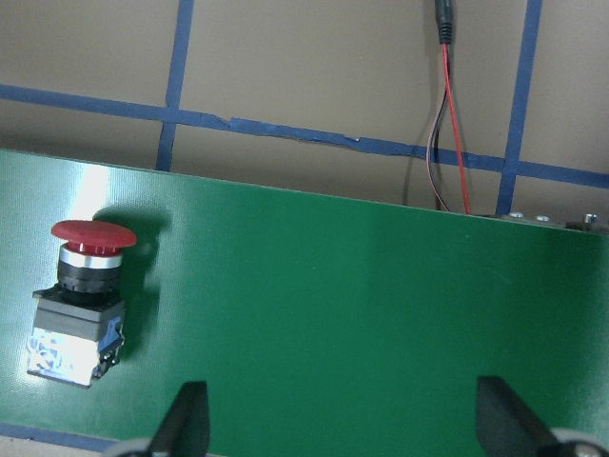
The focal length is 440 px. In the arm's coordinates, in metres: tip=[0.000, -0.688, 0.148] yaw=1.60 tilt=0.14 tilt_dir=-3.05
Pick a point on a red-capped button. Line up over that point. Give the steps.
Red-capped button: pixel (89, 237)
Going straight down, the gripper lands at: (330, 339)
Offset right in the picture ≈ -0.116 m
Offset up in the picture ≈ 0.057 m
Picture right, in the arm's axes = (cos(yaw), sin(yaw)) = (cos(1.60), sin(1.60)) = (-0.029, 1.000)
Picture up, in the arm's axes = (-sin(yaw), cos(yaw)) = (-1.000, -0.029)
Move = offset right × picture right + offset up × picture up = -0.116 × (-0.029, 1.000) + 0.057 × (-1.000, -0.029) = (-0.054, -0.118) m
Target = tip + move = (0.000, -0.688) + (-0.054, -0.118) = (-0.054, -0.806) m
Distance to move = √((-0.054)² + (-0.118)²) = 0.130 m
Already lined up (within 0.02 m)? 0.130 ≥ 0.02, so no
